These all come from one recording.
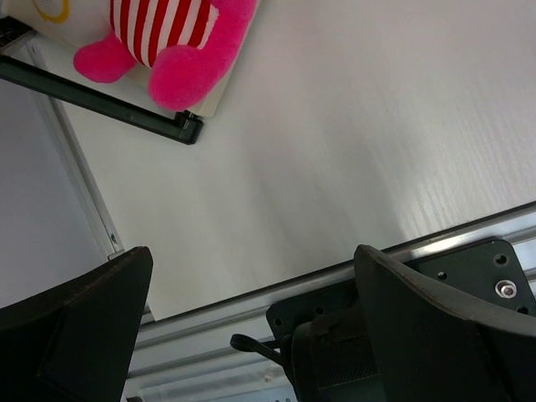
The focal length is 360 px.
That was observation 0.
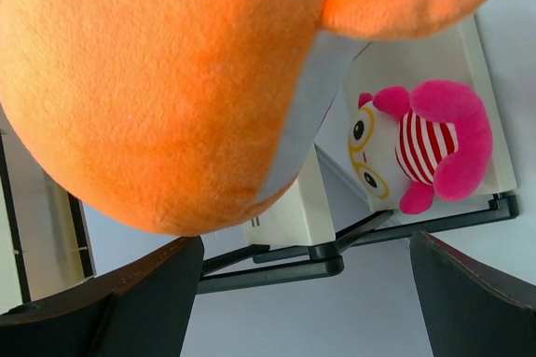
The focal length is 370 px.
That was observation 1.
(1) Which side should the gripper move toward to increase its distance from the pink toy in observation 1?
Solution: left
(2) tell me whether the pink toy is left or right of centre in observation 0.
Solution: left
